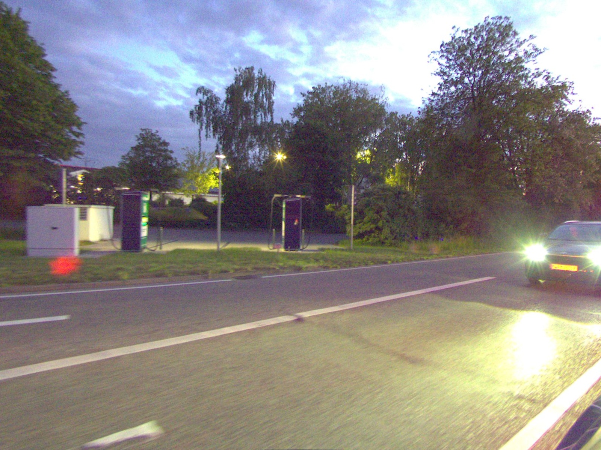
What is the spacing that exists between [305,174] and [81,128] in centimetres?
2061

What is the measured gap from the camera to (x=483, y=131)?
28.8 metres

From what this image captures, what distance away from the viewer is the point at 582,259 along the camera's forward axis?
820 centimetres

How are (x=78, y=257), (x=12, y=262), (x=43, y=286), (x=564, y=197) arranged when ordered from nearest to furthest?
(x=43, y=286) → (x=12, y=262) → (x=78, y=257) → (x=564, y=197)

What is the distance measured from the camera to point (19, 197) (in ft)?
106

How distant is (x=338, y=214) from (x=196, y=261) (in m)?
28.3

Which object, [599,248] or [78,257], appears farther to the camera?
[78,257]

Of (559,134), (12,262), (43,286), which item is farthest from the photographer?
(559,134)

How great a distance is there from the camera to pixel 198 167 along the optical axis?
216 ft

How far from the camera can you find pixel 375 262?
13.5 m

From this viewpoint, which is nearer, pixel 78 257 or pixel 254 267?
pixel 254 267

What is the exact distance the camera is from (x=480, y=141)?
1083 inches

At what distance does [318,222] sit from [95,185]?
20702 millimetres

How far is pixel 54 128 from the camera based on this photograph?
59.9 ft

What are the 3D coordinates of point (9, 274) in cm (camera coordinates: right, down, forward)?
(-676, 111, 872)

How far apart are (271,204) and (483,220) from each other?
16.8 m

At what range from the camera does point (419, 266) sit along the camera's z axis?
1250 cm

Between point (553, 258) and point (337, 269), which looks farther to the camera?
point (337, 269)

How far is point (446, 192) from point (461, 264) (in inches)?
527

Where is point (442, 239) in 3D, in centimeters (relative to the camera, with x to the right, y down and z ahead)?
(826, 81, 2162)

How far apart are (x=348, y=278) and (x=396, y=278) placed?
4.22 ft

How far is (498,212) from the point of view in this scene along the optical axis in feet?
102

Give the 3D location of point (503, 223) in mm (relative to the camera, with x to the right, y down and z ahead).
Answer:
(16140, -118, 29500)
